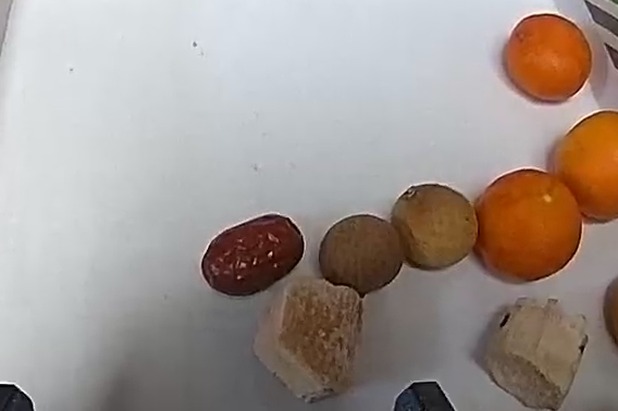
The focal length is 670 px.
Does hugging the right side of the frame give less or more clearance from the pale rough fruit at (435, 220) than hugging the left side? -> less
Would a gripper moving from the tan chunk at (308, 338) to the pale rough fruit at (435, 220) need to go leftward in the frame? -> no
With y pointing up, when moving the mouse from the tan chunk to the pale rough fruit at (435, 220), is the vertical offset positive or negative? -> positive
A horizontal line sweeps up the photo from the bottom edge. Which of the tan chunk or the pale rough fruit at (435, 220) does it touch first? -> the tan chunk
